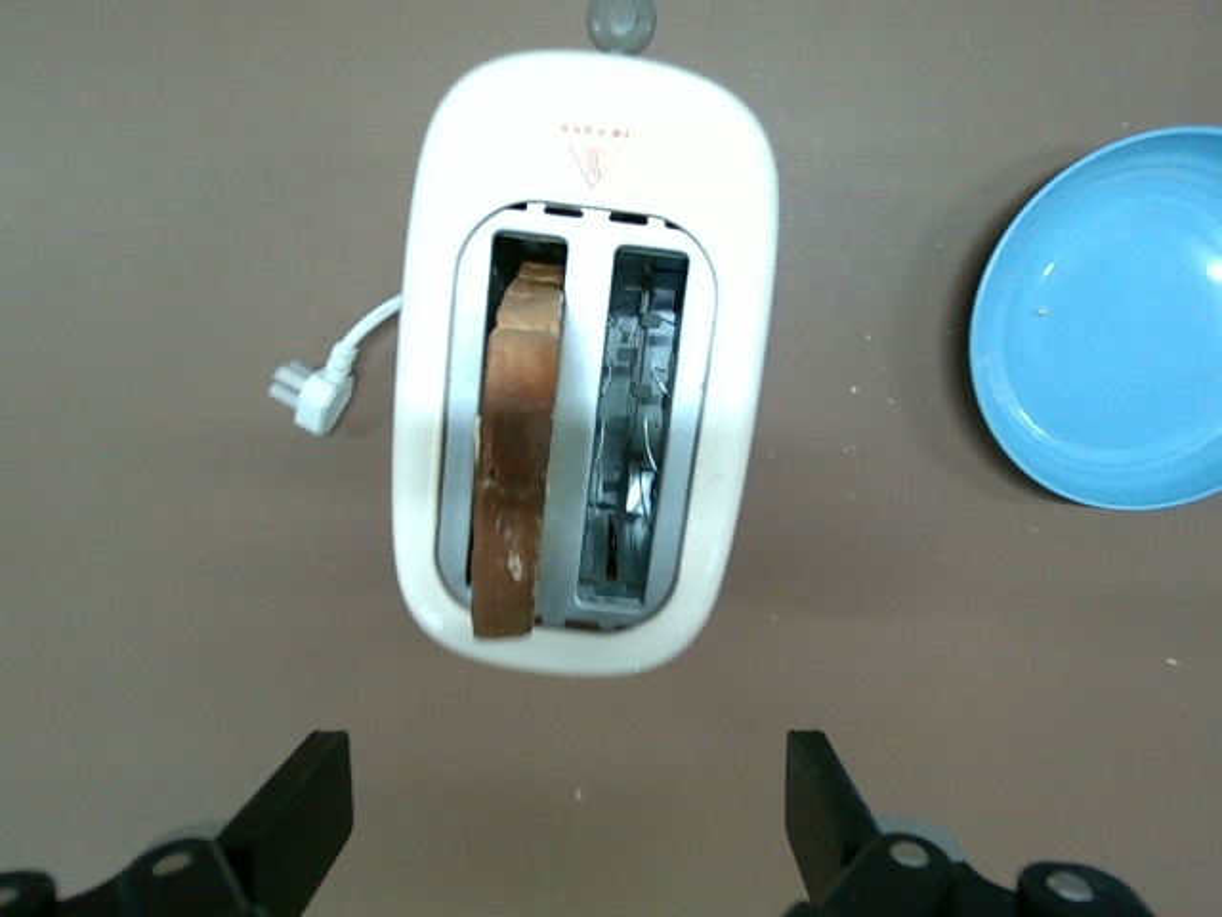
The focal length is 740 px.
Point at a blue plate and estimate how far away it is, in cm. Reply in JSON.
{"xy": [1096, 319], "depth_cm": 40.2}
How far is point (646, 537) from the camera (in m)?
0.282
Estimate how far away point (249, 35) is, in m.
0.376
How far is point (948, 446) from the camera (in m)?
0.424
